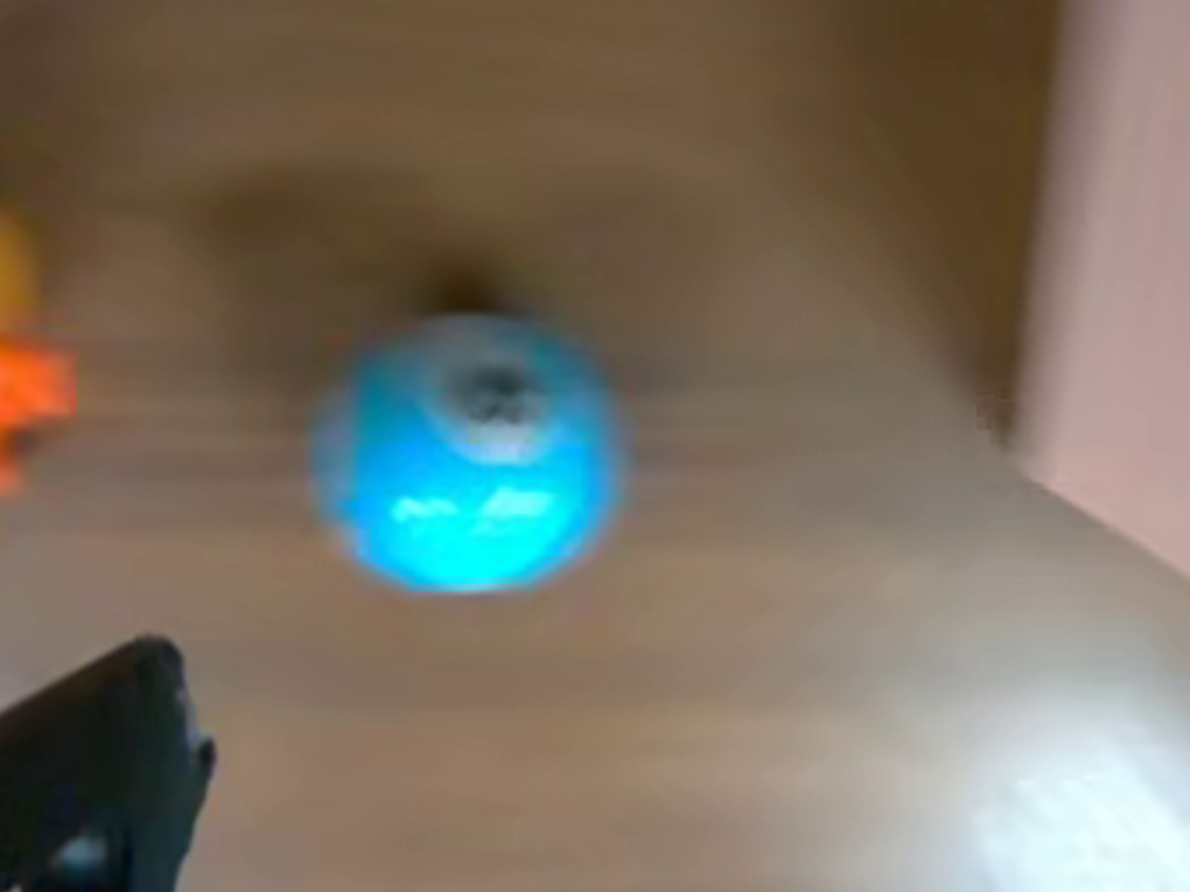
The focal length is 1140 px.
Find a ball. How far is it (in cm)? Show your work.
Location: (474, 446)
Endpoints: (469, 316), (469, 589)
Apparent size = 589 − 316 = 273 px
Actual size ≈ 5.5 cm
Distance = focal length × actual size ÷ apparent size = 1140 × 5.5 ÷ 273 = 23.0 cm
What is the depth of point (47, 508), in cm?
26.0
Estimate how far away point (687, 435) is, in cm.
29.0
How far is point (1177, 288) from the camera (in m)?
0.24
